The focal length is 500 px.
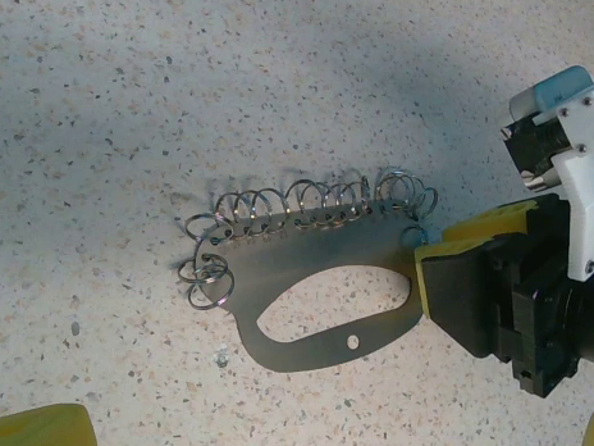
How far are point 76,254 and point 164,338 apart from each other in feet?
0.171

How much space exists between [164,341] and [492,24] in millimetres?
374

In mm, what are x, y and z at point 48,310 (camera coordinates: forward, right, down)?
(206, -100, 36)

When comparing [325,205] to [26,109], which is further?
[325,205]

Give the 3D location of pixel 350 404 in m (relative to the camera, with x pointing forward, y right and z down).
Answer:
(0.255, 0.028, 0.095)

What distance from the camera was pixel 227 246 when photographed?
0.820ft

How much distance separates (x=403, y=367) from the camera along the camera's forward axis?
27.8 cm

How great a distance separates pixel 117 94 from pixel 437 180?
204mm

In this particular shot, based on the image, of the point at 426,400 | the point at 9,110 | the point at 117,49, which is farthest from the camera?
the point at 426,400

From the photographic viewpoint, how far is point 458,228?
28.3 centimetres

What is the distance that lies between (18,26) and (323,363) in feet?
0.698

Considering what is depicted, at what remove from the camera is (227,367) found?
0.232 meters

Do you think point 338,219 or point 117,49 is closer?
point 117,49

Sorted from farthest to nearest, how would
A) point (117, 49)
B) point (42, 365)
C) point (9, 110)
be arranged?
1. point (117, 49)
2. point (9, 110)
3. point (42, 365)

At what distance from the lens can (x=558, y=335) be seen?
0.665 ft

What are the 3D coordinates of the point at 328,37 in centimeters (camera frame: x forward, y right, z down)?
(32.5, 2.1, -11.8)

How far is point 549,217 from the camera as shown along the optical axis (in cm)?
23.1

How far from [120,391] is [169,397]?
0.067 feet

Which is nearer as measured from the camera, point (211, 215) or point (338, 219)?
point (211, 215)

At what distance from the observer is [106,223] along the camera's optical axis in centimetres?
22.7

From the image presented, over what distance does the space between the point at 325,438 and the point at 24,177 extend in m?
0.183

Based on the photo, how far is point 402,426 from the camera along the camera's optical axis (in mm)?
266

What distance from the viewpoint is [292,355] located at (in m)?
0.249
